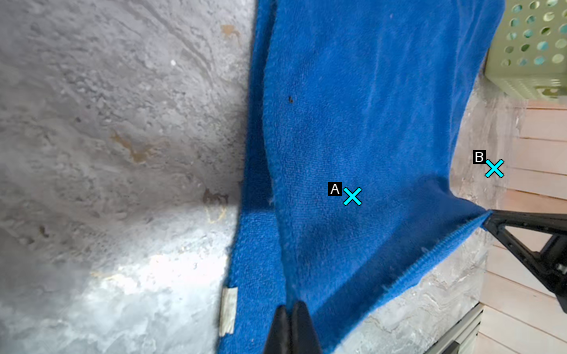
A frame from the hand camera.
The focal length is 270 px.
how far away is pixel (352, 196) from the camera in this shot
17.8 cm
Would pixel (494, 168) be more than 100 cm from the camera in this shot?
no
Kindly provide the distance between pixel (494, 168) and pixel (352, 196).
46.6 cm
